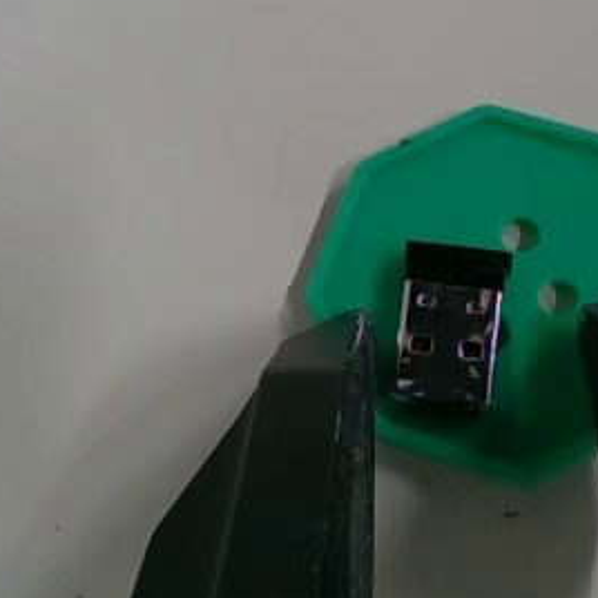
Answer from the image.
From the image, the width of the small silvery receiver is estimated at 1.1 cm.
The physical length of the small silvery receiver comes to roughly 1.9 cm.
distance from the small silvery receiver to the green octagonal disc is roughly 0.9 cm
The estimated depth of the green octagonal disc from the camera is 10.6 cm.
